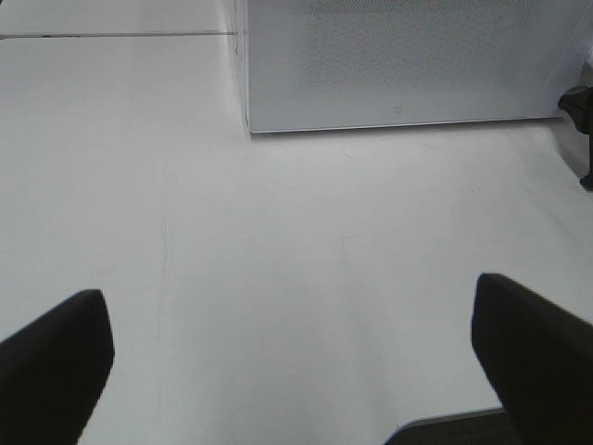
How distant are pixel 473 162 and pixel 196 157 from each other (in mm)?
320

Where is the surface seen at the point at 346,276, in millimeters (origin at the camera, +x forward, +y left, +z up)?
(424, -48, -69)

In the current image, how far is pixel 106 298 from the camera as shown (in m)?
0.39

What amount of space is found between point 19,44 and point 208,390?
566mm

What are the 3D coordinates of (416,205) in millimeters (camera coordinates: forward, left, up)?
(488, -130, -3)

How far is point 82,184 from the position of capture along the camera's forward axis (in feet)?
1.57

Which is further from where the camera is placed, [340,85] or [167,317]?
[340,85]

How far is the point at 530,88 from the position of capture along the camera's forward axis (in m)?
0.55

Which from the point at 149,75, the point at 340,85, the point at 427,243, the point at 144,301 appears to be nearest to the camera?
the point at 144,301

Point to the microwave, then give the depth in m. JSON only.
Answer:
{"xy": [398, 65], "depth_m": 0.490}

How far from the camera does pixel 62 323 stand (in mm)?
98

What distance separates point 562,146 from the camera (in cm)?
56.7

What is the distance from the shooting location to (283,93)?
1.603ft

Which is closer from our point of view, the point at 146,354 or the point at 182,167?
the point at 146,354

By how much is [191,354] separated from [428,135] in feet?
1.23

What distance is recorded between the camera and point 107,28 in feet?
2.25

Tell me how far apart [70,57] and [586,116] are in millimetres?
648

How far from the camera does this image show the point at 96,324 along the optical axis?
113 mm
